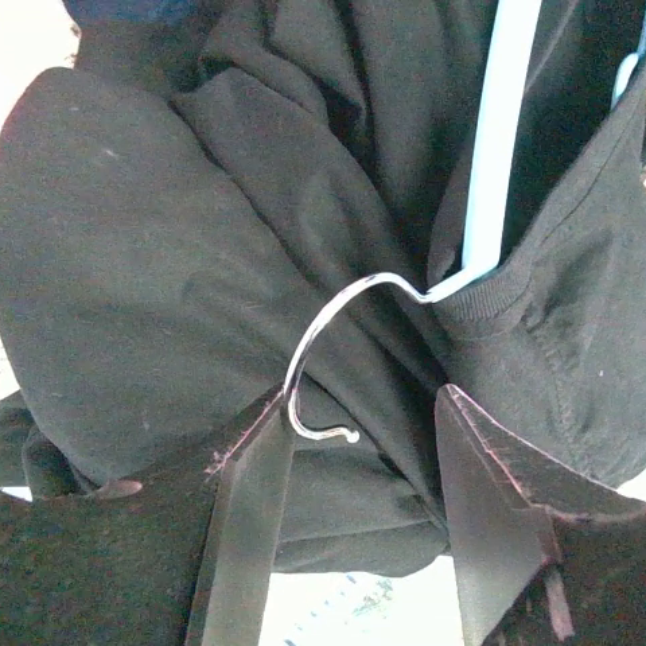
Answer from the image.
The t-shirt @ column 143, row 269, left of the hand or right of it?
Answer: From what I can see, left.
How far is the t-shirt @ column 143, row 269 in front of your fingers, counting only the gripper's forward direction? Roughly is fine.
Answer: Estimated 5 centimeters.
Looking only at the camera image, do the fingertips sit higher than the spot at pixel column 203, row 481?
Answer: Yes.
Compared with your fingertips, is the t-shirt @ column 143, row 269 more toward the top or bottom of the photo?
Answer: The t-shirt @ column 143, row 269 is closer to the top edge than the fingertips.
